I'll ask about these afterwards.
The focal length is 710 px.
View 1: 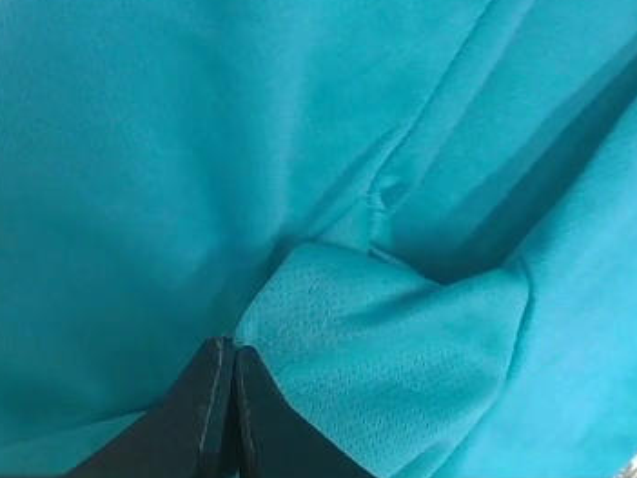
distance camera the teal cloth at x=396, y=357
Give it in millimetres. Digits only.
165

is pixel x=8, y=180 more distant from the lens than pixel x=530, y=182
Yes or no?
No

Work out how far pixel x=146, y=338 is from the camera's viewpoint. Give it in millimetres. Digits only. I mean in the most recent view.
173

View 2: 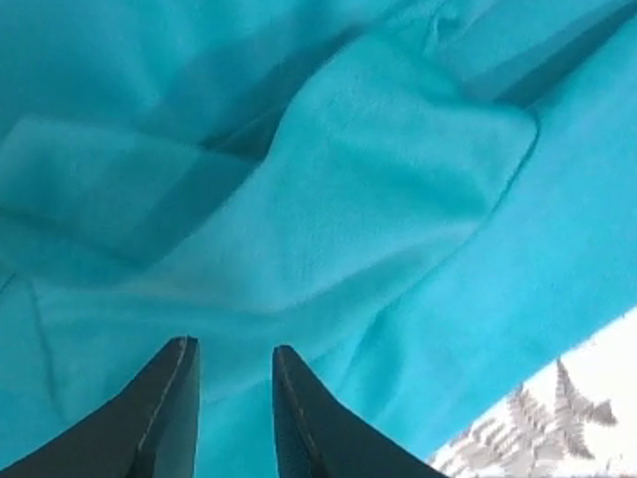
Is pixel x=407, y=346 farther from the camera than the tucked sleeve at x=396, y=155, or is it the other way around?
pixel x=407, y=346

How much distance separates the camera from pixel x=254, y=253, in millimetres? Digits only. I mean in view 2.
177

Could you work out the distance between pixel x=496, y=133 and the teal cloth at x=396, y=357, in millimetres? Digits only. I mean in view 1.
60

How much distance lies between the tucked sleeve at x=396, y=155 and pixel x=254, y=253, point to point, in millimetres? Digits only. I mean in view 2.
43

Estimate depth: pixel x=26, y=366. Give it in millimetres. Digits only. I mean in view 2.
213

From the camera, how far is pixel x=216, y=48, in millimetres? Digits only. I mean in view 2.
183

